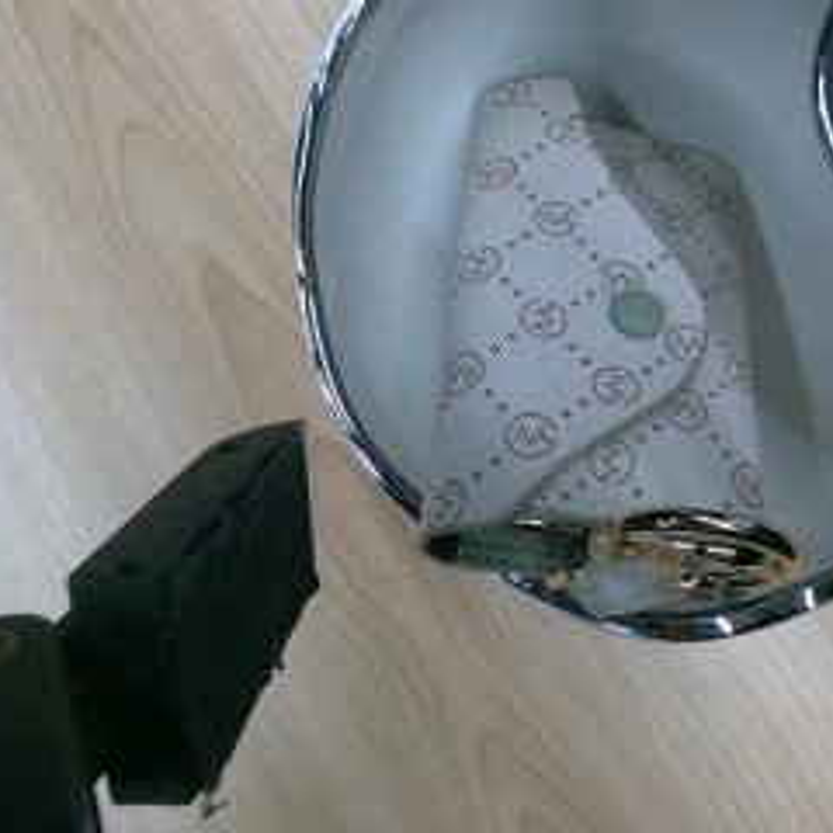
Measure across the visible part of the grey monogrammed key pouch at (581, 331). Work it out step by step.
Actual size ≈ 5.9 cm
Edges: (451, 315), (747, 352)
Size in the image = √((747 − 451)² + (352 − 315)²) = 298 px
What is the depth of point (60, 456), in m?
0.21
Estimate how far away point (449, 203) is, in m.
0.17
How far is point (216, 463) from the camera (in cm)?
8.6
